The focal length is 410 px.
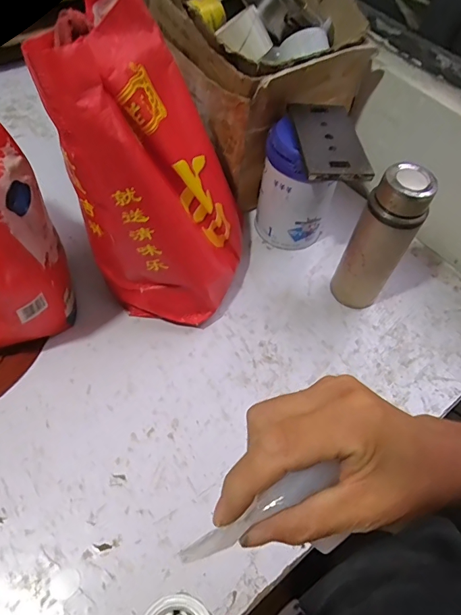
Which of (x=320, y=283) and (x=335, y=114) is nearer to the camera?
(x=335, y=114)

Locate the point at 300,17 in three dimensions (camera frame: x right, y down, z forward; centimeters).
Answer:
(11.5, -47.9, 67.9)

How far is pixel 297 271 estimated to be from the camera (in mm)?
737

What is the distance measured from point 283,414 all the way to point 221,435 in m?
0.39

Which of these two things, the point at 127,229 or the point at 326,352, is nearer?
the point at 127,229

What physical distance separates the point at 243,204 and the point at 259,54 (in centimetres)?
24.3

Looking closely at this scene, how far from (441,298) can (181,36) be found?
62.4 centimetres

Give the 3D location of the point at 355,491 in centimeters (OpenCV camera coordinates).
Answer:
(5.6, 8.3, 18.4)

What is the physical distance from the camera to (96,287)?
68.1cm

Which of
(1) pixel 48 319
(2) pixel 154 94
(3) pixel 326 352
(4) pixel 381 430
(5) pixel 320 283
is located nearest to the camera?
(4) pixel 381 430

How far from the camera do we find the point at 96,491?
20.08 inches

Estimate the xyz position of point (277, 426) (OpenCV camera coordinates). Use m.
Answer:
(0.021, 0.053, 0.181)

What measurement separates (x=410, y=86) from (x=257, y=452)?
739 millimetres

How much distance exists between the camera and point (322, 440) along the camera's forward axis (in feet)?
0.58

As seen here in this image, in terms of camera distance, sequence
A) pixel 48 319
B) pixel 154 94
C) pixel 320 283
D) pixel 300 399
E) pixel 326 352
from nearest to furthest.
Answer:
pixel 300 399 → pixel 154 94 → pixel 48 319 → pixel 326 352 → pixel 320 283

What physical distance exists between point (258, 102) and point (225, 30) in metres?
0.12

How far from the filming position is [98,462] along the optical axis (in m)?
0.53

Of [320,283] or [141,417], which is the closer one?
[141,417]

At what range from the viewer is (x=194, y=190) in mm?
576

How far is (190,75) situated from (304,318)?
1.435ft

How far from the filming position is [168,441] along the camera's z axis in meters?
0.55

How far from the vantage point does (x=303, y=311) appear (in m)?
0.67

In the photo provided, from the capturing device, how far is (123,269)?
578 mm
